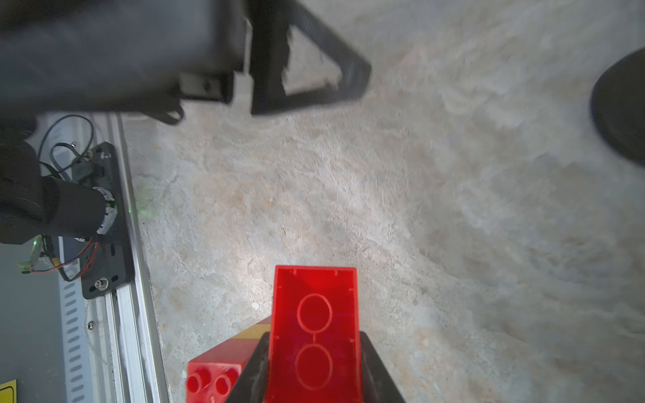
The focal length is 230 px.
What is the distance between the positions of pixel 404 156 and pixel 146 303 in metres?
0.354

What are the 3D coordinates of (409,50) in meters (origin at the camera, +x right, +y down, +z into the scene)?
(0.116, -0.182, 0.271)

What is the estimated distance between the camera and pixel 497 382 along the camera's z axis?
19.6 cm

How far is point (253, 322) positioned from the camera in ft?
0.824

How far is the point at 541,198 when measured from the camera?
0.705ft

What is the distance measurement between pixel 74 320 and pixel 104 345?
0.062 m

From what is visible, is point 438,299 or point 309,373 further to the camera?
point 438,299

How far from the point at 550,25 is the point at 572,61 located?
0.151ft

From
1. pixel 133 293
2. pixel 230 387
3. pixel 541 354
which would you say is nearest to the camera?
pixel 230 387

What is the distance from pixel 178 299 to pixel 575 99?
0.473m

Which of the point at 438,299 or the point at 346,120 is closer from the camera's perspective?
the point at 438,299

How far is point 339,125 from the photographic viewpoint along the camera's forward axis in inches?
10.73

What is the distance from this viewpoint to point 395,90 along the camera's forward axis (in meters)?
0.266

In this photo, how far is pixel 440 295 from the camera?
0.217 m

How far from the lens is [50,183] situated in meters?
0.258

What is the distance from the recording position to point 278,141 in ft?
0.938

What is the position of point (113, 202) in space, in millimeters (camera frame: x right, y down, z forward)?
(-274, -14, 311)
